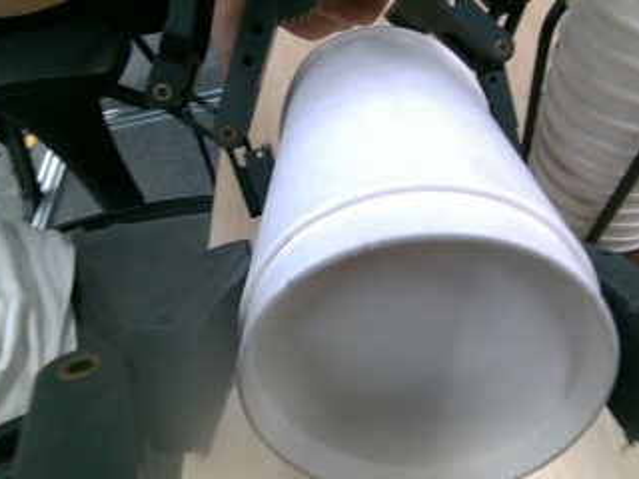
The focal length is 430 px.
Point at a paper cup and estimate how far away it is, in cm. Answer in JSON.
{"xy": [428, 354], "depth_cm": 7.8}
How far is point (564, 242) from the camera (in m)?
0.071
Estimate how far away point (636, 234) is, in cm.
23.8
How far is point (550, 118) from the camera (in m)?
0.218
